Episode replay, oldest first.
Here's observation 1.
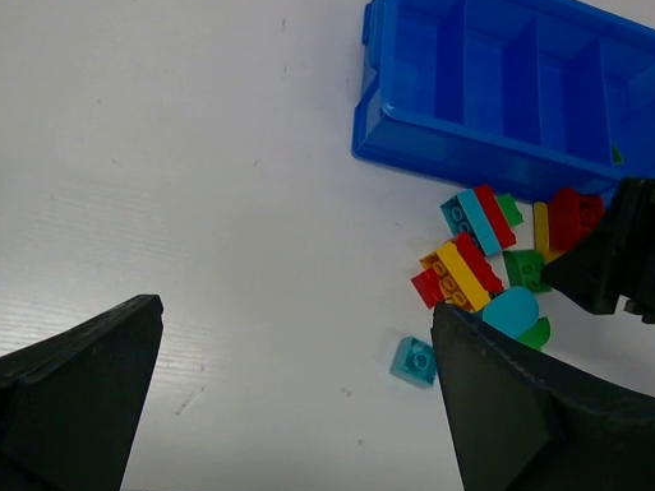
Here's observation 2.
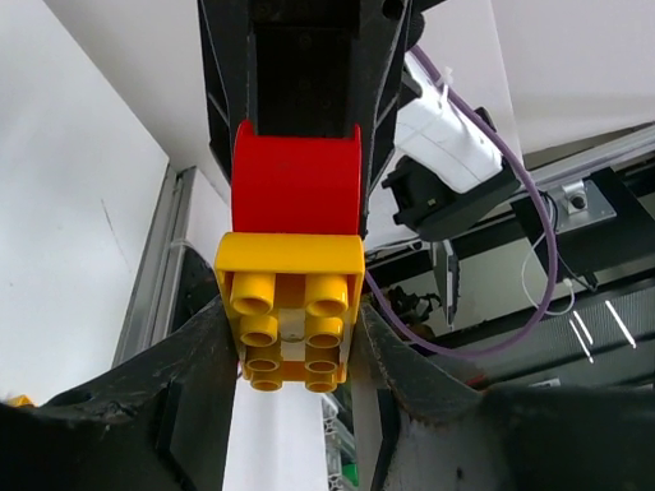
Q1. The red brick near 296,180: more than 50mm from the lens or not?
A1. Yes

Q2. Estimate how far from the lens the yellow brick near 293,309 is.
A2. 117mm

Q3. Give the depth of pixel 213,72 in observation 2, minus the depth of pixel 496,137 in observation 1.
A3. -251mm

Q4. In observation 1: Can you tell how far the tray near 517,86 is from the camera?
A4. 540mm

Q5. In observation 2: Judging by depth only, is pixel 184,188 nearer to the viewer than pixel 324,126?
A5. No

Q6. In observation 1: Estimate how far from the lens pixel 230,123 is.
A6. 449mm

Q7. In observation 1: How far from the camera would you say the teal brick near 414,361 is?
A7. 411mm

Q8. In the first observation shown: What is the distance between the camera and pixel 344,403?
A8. 404mm

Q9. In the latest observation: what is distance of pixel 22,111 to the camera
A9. 539mm

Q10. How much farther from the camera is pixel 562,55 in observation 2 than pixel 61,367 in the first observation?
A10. 706mm

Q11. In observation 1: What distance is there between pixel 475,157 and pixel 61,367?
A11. 425mm

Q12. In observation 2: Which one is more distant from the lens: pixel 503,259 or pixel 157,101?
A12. Pixel 503,259

